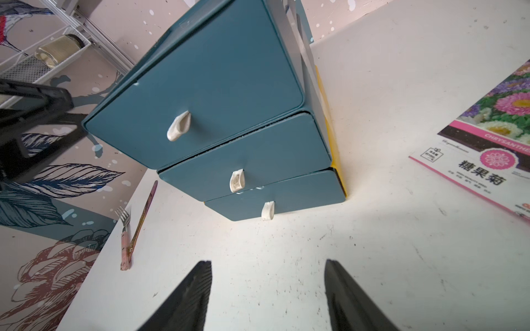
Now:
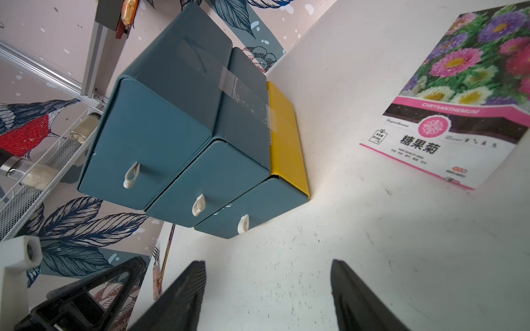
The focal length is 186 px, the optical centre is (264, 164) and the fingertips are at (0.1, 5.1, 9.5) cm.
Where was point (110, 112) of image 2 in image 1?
[194, 33]
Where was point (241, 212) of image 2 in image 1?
[269, 198]
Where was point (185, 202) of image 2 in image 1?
[218, 173]
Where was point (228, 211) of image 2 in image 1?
[255, 193]
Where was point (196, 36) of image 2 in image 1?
out of view
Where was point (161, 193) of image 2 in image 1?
[192, 156]
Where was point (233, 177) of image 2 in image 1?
[291, 159]
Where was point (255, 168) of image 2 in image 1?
[322, 155]
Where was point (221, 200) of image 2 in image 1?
[260, 181]
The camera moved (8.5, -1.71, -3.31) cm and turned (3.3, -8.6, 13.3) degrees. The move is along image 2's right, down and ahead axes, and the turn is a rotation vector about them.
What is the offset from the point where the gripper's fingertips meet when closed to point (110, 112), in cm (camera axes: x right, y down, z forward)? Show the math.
Same point in image 1: (194, 33)
Lens distortion: small
With the camera's turn undone = (194, 33) rotated by (-3.3, 8.6, -13.3) degrees = (202, 69)
Parallax in x = 202 − 110 = 92 px
Pixels from centre = 202 − 264 = -62 px
Depth = (focal length × move right − pixels from centre × move ahead) ÷ parallax = (186 × 8.5 − (-62) × (-3.31)) ÷ 92 = (1581 − 205.22) ÷ 92 = 1375.78 ÷ 92 = 15.0 cm
Right of the camera ≈ -12.5 cm
Down from the camera ≈ -3.9 cm
From the fingertips = (right, down, depth) − fingertips = (-12.5, -3.9, 15.0) − (0.1, 5.1, 9.5) = (-12.6, -9.0, 5.5) cm
Between the fingers? no
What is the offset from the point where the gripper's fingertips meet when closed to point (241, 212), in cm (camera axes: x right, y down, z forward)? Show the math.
Same point in image 1: (269, 198)
Lens distortion: small
With the camera's turn undone = (269, 198) rotated by (-3.3, 8.6, -13.3) degrees = (307, 204)
Parallax in x = 307 − 241 = 66 px
Pixels from centre = 307 − 264 = 43 px
Depth = (focal length × move right − pixels from centre × move ahead) ÷ parallax = (186 × 8.5 − 43 × (-3.31)) ÷ 66 = (1581 − (-142.33)) ÷ 66 = 1723.33 ÷ 66 = 26.1 cm
Right of the camera ≈ -3.3 cm
Down from the camera ≈ 6.3 cm
From the fingertips = (right, down, depth) − fingertips = (-3.3, 6.3, 26.1) − (0.1, 5.1, 9.5) = (-3.4, 1.2, 16.6) cm
Between the fingers? no
